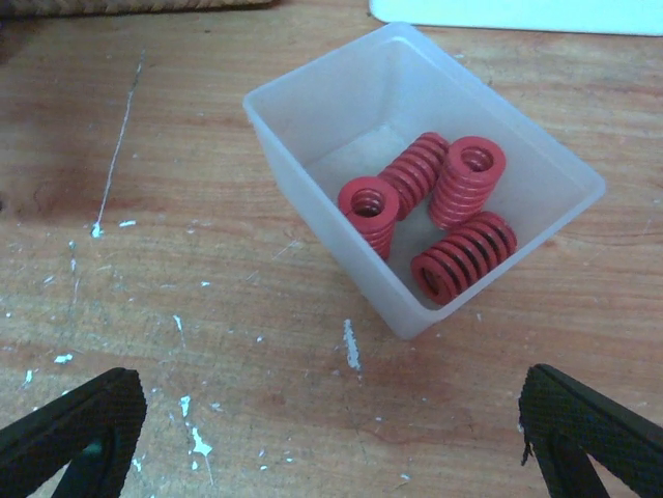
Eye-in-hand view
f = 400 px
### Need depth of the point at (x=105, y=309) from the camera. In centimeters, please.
Roughly 22.7 cm.

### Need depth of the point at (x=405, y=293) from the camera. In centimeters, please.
Roughly 15.5 cm.

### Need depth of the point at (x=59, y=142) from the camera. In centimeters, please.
Roughly 28.3 cm.

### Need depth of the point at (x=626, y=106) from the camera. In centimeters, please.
Roughly 29.3 cm.

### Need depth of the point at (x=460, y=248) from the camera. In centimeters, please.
Roughly 21.0 cm.

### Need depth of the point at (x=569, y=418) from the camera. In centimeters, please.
Roughly 7.6 cm.

